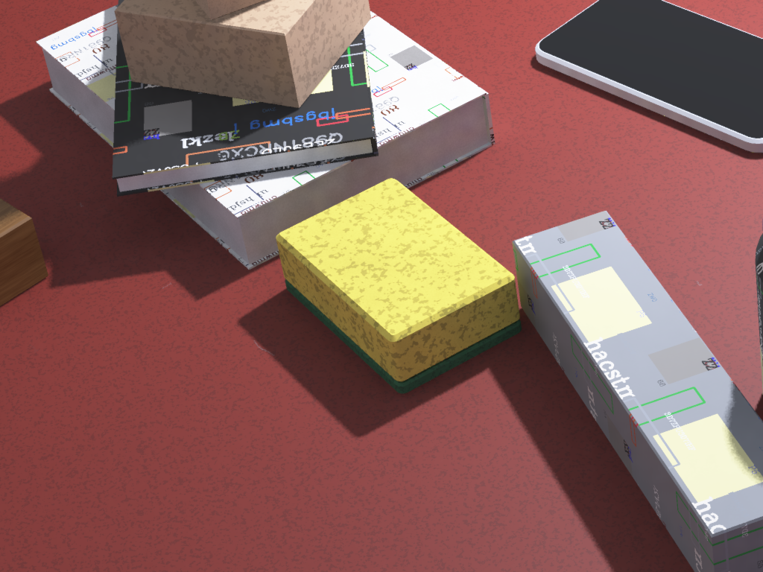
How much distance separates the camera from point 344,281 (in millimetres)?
1039

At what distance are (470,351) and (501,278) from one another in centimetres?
3.5

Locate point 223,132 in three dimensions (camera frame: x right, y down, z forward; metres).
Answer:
(-0.073, -0.071, 1.123)

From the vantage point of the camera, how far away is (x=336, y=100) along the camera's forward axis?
1.13m

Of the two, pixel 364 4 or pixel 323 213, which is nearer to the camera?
pixel 323 213

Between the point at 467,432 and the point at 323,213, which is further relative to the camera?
the point at 323,213

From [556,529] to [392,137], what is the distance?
9.71 inches

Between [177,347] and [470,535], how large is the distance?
0.19 meters

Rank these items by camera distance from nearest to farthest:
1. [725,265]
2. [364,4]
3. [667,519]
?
1. [667,519]
2. [725,265]
3. [364,4]

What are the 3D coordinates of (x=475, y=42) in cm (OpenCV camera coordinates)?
(4.8, -12.4, 122.9)

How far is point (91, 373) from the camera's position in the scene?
1.06 m

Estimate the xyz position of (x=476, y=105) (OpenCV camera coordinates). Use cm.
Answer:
(4.5, -8.6, 114.1)

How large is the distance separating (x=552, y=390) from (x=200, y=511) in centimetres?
15.6

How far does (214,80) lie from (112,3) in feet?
0.62

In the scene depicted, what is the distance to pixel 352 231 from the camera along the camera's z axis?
1066mm

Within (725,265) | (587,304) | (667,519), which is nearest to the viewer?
(667,519)

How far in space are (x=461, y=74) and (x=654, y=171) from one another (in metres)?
0.11

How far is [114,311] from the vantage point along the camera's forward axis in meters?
1.10

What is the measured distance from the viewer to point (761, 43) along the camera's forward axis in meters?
1.18

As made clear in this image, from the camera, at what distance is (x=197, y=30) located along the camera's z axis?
1127mm

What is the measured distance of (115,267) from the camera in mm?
1124

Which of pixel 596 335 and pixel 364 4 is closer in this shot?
pixel 596 335

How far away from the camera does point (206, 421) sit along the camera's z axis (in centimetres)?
102.9
